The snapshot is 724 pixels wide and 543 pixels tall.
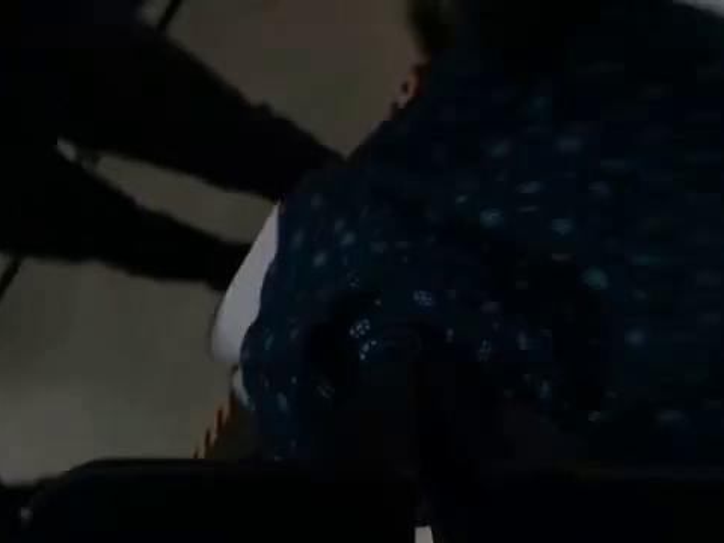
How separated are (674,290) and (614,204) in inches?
1.28

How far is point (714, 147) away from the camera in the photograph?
15.9cm

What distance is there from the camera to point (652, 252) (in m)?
0.155

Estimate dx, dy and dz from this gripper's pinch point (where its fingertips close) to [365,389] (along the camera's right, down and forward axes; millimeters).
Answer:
(-10, 0, -31)

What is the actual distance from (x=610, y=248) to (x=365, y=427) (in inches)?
4.87

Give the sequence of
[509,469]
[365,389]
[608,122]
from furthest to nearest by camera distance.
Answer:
[608,122] → [365,389] → [509,469]

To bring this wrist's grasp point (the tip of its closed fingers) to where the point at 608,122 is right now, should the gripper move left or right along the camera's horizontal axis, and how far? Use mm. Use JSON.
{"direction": "right", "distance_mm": 73}

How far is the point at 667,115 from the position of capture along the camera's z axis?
163 millimetres

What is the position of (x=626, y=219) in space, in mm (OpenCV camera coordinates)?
(85, -17, 157)

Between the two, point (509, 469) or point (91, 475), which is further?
point (509, 469)

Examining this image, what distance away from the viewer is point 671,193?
157mm

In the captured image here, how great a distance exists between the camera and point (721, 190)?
0.156m

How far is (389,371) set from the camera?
0.279ft

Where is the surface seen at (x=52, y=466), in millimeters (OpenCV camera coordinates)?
(-976, 614, 1517)

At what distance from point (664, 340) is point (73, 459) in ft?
5.746

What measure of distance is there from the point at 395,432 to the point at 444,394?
15mm

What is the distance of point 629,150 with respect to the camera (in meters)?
0.161

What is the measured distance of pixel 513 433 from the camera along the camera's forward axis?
2.51 inches

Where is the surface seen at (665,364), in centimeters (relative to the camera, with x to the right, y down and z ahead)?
(9.4, 2.9, 15.1)

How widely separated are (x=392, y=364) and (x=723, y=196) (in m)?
0.135

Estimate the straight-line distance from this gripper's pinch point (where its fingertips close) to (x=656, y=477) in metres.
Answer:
0.075

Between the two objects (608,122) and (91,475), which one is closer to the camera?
(91,475)

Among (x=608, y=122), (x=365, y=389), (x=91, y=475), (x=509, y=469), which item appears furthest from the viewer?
(x=608, y=122)

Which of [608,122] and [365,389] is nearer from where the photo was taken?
[365,389]

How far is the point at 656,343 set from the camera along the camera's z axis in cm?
15.1
